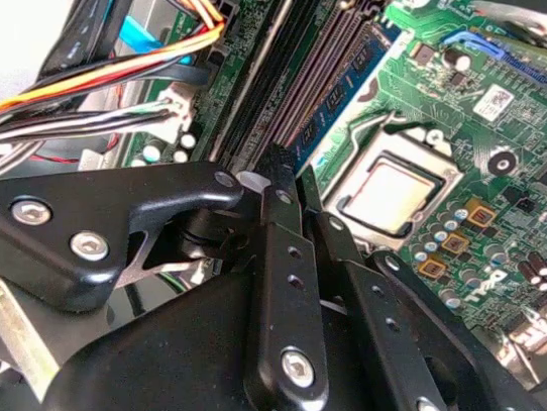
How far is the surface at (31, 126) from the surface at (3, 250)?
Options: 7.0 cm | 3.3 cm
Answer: 7.0 cm
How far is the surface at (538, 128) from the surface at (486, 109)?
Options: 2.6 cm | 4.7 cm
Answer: 2.6 cm
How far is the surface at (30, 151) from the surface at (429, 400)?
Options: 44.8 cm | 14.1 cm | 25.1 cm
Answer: 14.1 cm
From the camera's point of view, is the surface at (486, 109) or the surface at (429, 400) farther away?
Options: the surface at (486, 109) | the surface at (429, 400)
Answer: the surface at (486, 109)
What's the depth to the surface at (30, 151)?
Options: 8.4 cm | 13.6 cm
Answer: 13.6 cm
